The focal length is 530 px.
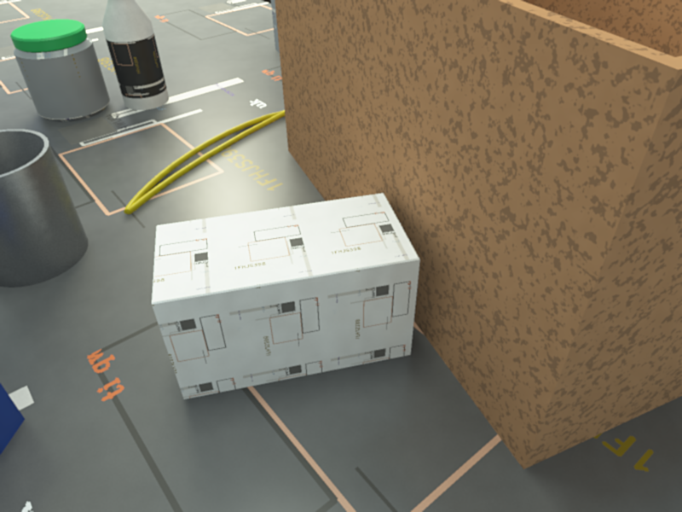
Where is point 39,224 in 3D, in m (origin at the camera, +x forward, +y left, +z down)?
(0.395, 0.224, -0.024)

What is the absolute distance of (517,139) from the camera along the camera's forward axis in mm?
224

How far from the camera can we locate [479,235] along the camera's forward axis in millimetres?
270

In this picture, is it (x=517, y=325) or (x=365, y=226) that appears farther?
(x=365, y=226)

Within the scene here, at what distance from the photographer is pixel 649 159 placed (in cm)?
17.1

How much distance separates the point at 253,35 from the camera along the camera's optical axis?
0.892 metres

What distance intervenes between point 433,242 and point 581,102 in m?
0.143

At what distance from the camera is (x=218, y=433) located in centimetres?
31.1

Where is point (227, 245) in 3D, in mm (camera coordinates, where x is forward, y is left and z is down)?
(314, 67, -6)

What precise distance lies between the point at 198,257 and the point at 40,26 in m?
0.491

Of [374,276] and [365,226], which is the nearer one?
[374,276]

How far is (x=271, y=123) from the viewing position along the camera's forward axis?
0.631 m

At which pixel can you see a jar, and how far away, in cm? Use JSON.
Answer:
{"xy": [60, 69], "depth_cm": 60.1}

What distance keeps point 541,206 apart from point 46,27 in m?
0.625

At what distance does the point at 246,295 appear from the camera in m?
0.289

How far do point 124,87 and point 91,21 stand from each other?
432 mm

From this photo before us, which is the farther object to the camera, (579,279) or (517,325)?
(517,325)

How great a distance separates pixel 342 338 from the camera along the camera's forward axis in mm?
328
